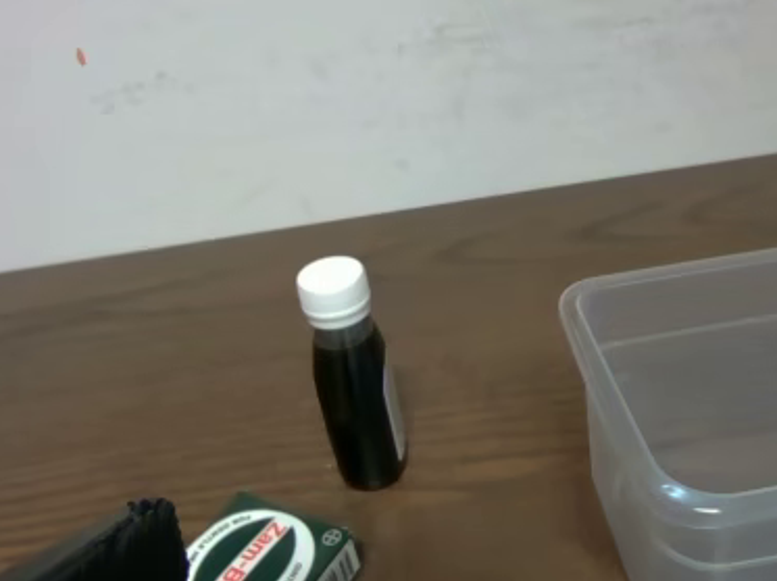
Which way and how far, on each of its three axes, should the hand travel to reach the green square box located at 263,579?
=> 9.0 cm left, 15.3 cm down, 12.3 cm forward
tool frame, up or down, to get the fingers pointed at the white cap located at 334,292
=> down
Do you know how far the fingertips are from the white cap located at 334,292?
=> 21.3 cm
